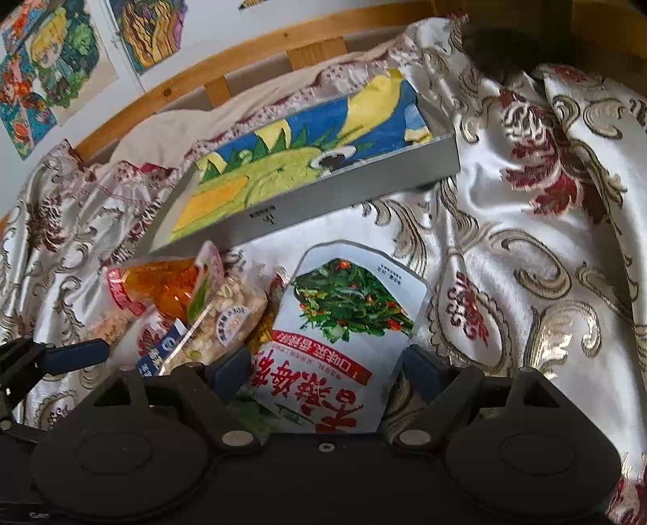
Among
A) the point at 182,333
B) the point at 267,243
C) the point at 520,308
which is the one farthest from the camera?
the point at 267,243

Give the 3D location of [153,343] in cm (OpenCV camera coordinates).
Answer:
(-15.0, 5.5, 22.6)

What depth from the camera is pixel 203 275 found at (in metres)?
0.21

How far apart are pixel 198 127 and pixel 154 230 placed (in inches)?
11.51

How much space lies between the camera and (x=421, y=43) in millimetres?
334

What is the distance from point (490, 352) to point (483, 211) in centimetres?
11.9

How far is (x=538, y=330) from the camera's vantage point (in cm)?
12.6

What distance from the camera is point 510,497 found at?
3.4cm

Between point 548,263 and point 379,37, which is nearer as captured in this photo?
point 548,263

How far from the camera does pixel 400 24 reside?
0.44m

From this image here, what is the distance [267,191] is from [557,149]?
292 mm

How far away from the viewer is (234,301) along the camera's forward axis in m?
0.18

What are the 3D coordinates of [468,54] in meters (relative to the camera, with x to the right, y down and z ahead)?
(0.151, -0.241, 0.230)

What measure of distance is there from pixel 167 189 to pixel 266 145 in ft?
0.63

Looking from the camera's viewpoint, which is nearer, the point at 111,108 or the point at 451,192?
the point at 451,192

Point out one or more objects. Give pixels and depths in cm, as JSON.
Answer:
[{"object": "tray", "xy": [347, 194], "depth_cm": 23.2}]

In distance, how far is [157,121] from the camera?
0.52 metres

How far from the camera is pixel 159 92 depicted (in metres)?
0.50
